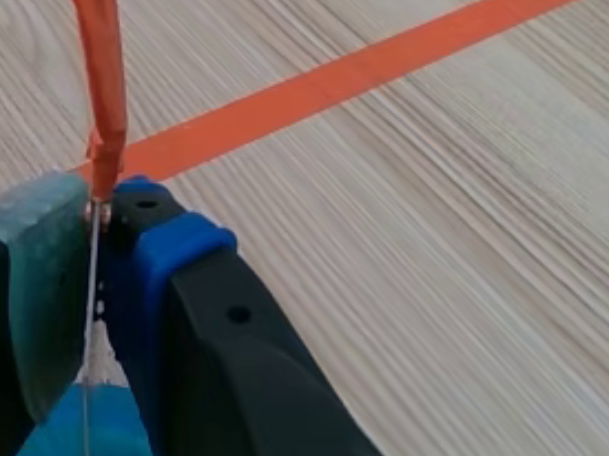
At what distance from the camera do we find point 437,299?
28.1cm

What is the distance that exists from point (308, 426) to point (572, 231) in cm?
25.1

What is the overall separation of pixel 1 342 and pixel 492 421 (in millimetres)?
188

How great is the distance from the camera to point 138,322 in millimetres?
105

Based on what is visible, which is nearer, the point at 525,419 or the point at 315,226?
the point at 525,419

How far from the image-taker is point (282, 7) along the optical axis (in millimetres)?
362

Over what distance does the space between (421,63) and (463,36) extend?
0.03m

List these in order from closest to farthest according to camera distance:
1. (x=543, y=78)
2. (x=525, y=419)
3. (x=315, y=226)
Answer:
1. (x=525, y=419)
2. (x=315, y=226)
3. (x=543, y=78)

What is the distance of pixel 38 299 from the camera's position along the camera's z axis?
108mm

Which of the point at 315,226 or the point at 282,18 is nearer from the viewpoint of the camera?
the point at 315,226

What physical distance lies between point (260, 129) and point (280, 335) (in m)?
0.23

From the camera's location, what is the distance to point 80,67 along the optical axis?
32.5 cm

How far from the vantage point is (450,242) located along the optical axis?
29.6 centimetres

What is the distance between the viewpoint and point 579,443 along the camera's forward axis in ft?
0.85

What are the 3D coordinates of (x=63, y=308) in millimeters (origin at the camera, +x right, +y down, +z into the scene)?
(-33, 11, 117)

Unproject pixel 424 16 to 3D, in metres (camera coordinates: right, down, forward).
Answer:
(0.049, -0.089, 0.369)

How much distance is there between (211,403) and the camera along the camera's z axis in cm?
8.4

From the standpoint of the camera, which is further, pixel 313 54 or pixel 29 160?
pixel 313 54

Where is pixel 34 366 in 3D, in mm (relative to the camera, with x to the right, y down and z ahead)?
(-35, 18, 109)

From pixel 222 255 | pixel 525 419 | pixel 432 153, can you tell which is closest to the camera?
pixel 222 255

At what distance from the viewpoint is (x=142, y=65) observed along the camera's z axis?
330mm

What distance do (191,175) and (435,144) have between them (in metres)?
0.09

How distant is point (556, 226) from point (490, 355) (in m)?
0.06
